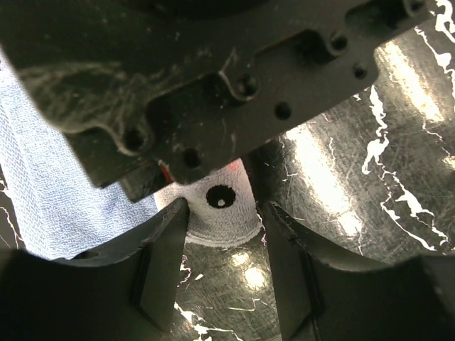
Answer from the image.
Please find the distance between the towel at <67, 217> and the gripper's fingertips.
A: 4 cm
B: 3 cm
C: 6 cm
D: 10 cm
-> D
